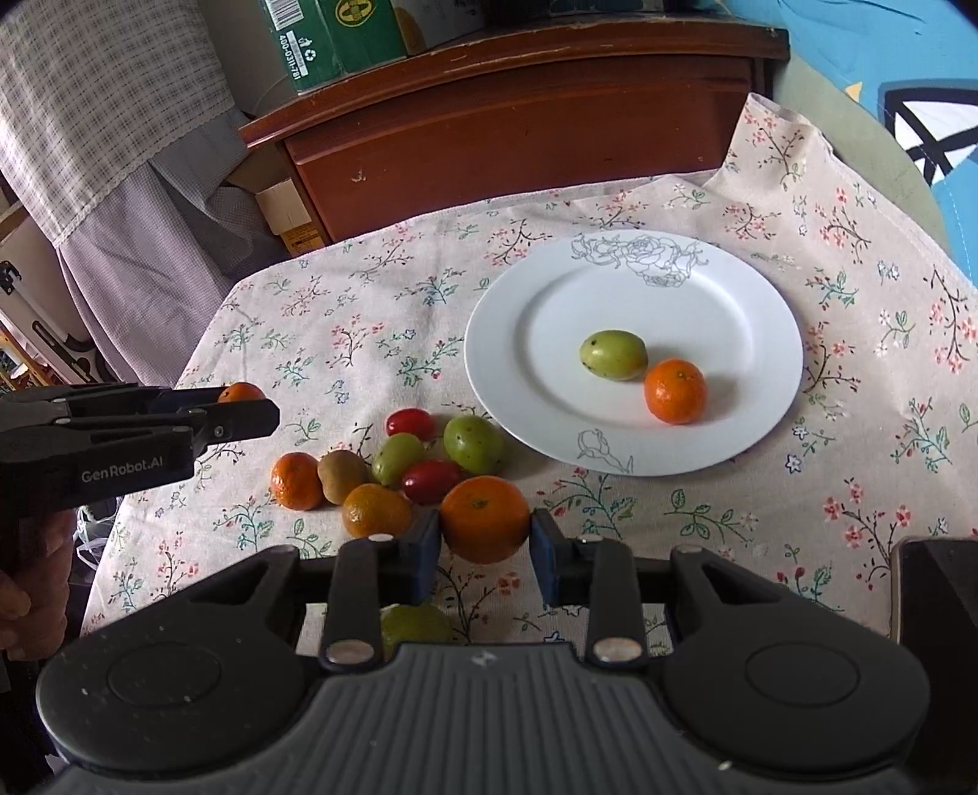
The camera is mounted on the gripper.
After rotating the photo 90 degrees counterclockwise, is the kiwi lower or higher than the green fruit at pixel (613, 355)?
lower
If you faced the camera, which of your ears, left or right, would be farther from the small orange at pixel (676, 392)?
right
If the kiwi were moved slightly leftward in the frame, would it get farther from the green fruit at pixel (613, 355) in the image?
yes
Which way should the camera pan to bring the small orange at pixel (676, 392) to the middle of the frame: right or left?
right
